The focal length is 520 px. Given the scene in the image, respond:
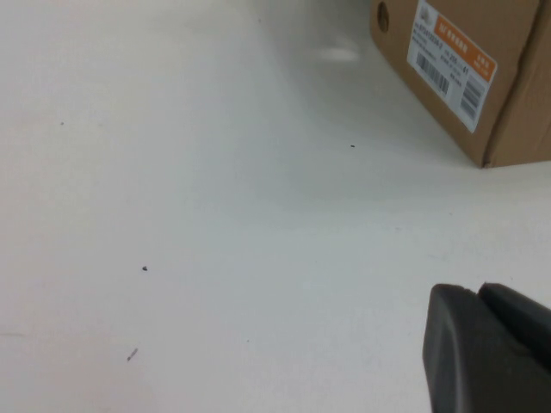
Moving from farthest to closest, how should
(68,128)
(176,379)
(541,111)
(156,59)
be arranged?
(156,59) → (68,128) → (541,111) → (176,379)

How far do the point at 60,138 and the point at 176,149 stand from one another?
0.082m

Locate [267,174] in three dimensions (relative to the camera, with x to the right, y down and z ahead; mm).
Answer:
(-4, -29, 345)

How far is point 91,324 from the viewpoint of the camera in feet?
0.833

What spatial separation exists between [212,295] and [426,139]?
0.670 feet

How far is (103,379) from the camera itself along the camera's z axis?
23.3cm

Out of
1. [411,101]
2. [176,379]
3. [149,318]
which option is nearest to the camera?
[176,379]

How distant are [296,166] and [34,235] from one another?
166 mm

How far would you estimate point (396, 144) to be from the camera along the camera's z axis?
1.224 feet

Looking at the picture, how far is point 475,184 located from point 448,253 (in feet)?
0.232

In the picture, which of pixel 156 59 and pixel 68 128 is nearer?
pixel 68 128

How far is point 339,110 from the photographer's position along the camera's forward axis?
405 mm

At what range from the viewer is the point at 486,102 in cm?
33.2

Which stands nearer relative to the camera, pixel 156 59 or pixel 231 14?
pixel 156 59

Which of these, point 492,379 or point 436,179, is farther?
point 436,179

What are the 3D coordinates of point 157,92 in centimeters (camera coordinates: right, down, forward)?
(-9.1, -10.0, 41.6)

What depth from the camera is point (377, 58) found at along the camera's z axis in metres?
0.472

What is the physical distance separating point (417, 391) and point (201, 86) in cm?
29.3

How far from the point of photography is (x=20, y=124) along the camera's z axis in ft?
1.237

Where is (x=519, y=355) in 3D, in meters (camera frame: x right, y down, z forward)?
(0.038, 0.021, 0.081)

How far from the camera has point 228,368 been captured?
23.9 cm

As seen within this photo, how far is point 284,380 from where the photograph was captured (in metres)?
0.235

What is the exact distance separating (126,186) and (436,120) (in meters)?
0.231
